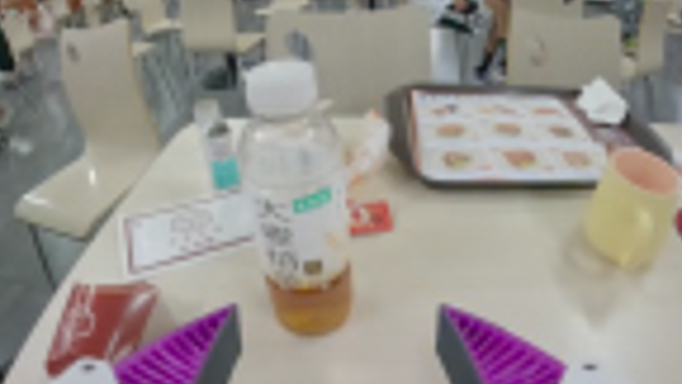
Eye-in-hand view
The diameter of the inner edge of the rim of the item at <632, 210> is 8.0 cm.
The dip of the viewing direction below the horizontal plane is 36°.
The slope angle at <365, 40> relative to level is 78°.
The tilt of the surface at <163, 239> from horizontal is 1°.
